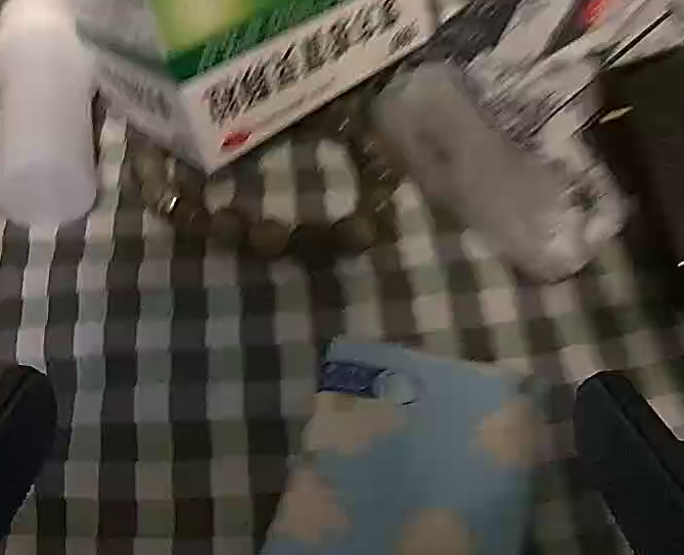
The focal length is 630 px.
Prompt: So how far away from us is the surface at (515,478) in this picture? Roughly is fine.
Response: Approximately 13 centimetres

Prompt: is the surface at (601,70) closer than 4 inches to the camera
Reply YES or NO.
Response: NO

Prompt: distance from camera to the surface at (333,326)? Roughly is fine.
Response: Approximately 17 centimetres

